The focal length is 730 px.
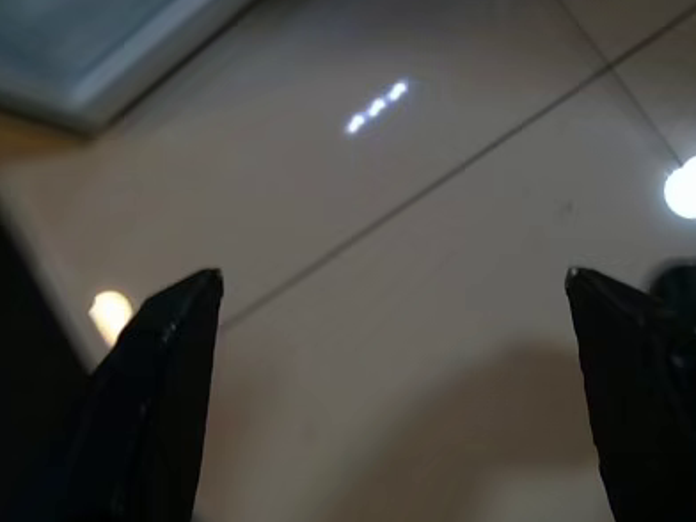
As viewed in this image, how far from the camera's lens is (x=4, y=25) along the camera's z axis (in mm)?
502

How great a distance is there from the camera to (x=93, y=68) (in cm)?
60.5

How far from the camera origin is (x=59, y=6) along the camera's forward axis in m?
0.517

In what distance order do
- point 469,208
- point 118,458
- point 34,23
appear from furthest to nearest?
point 469,208
point 34,23
point 118,458

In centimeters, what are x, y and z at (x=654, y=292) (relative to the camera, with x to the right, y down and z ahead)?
(24.4, 2.4, 57.8)

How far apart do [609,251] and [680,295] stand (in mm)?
63

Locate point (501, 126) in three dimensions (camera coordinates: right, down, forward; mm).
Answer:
(130, -113, 609)

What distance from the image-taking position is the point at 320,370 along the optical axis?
2.101ft

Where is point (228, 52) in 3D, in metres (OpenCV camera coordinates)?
(-0.109, -0.190, 0.655)

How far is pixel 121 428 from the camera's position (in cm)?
7.3

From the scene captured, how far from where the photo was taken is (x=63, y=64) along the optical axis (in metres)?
0.583

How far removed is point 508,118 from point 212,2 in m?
0.265

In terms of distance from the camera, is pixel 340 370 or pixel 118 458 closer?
pixel 118 458

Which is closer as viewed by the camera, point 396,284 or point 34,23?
point 34,23

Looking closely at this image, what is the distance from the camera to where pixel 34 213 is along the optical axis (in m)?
0.694

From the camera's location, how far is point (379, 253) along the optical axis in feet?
2.074

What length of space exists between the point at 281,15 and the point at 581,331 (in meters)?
0.589

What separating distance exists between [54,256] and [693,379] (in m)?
0.687

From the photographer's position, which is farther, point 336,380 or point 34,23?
point 336,380

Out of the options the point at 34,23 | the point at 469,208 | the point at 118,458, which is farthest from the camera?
the point at 469,208

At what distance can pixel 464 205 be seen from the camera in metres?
0.616

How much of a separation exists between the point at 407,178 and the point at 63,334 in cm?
35.3
